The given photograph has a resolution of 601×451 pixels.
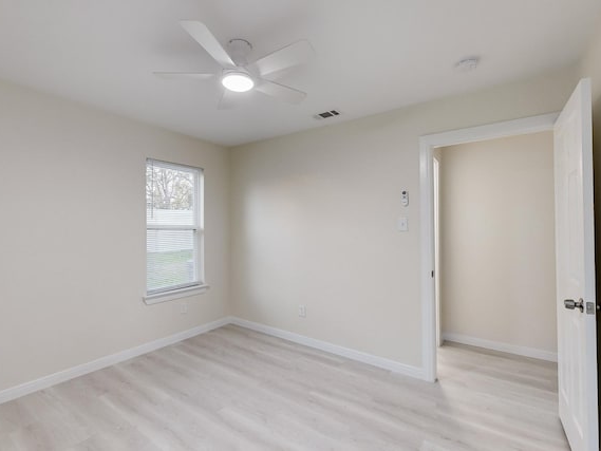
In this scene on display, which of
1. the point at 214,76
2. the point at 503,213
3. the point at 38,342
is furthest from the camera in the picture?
the point at 503,213

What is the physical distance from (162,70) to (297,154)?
1675 mm

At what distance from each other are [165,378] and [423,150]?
299 cm

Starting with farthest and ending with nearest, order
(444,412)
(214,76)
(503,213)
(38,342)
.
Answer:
(503,213), (38,342), (444,412), (214,76)

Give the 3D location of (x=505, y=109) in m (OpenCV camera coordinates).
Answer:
(1.56, -0.88, 2.30)

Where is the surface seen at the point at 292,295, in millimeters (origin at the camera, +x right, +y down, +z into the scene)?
(-95, 815, 3607)

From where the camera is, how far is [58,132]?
268cm

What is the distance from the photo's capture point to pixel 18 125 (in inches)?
96.7

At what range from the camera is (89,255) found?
287 centimetres

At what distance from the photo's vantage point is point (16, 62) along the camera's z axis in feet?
6.95

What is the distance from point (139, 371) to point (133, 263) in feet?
3.41

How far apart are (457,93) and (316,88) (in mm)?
1151

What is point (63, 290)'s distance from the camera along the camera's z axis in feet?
8.87

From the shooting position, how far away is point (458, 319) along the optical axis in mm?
3476

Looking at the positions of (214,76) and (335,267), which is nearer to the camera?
(214,76)

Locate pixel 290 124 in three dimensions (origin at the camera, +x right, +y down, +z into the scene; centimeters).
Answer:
(-10, -108, 328)

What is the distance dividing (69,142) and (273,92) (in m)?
2.00

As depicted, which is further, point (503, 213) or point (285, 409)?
point (503, 213)

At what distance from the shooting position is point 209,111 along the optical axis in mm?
2935

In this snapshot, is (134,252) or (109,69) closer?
(109,69)

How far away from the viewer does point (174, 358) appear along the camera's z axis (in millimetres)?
3121

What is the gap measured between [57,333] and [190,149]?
2.25m

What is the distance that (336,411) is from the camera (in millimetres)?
2194
